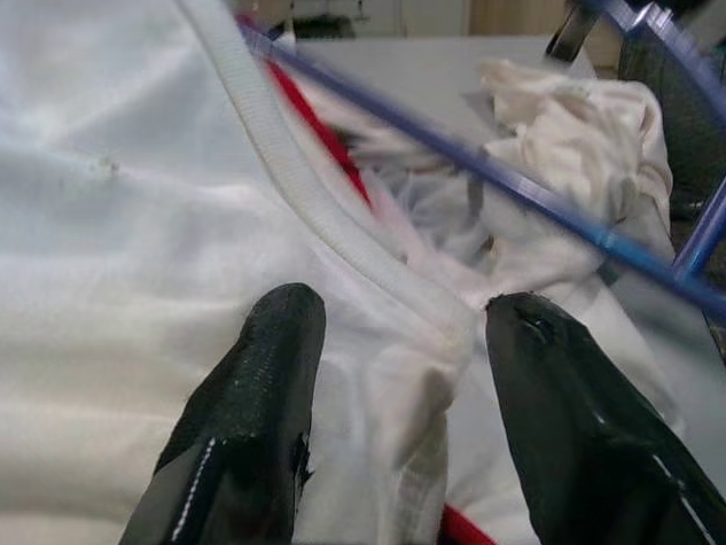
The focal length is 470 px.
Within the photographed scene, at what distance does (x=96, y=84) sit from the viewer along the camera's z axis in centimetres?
12.2

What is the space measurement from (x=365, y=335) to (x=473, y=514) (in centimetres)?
5.3

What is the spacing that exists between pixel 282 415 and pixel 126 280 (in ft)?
0.169

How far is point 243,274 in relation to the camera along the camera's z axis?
0.107 metres

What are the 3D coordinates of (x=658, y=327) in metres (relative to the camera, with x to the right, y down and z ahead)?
(0.132, 0.025, 0.204)

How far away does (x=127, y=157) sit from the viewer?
11.3 centimetres

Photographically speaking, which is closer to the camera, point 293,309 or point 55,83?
point 293,309

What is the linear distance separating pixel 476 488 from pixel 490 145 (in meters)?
0.234

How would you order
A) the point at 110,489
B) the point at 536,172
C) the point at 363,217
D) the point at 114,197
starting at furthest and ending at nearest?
1. the point at 536,172
2. the point at 363,217
3. the point at 114,197
4. the point at 110,489

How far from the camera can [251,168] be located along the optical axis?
131mm

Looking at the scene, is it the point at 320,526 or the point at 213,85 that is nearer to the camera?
the point at 320,526

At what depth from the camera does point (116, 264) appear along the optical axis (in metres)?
0.095

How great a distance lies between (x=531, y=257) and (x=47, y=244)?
0.182m

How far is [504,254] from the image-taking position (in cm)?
21.0

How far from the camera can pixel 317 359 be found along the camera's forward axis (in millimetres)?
87

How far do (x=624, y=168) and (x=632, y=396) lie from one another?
24.5 cm

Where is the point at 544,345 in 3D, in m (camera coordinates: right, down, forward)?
(0.030, 0.012, 0.076)

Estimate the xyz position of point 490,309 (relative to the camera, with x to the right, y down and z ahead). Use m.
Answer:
(0.027, 0.008, 0.098)

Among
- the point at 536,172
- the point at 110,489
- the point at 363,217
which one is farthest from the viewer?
the point at 536,172

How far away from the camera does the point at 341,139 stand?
27.9 cm

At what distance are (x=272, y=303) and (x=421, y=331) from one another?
1.99 inches

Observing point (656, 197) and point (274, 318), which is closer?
point (274, 318)

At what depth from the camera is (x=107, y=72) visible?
4.91 inches
